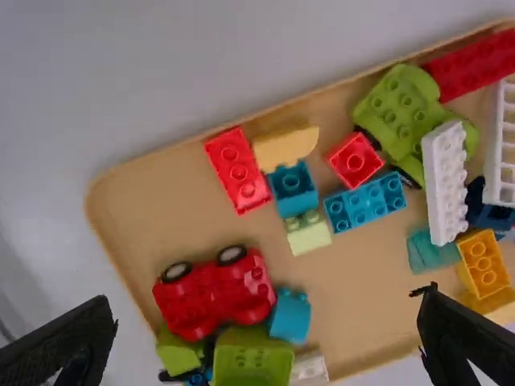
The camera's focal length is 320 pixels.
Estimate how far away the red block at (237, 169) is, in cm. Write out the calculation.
Actual size ≈ 6.4 cm
Edge pixels: (220, 134), (256, 206)
Apparent size = sqrt((256 - 220)^2 + (206 - 134)^2) = 80 px
Depth = focal length * actual size / apparent size = 320 * 6.4 / 80 = 25.6 cm
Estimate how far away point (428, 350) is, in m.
0.090
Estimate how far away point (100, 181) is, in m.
0.254
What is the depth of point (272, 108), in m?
0.244
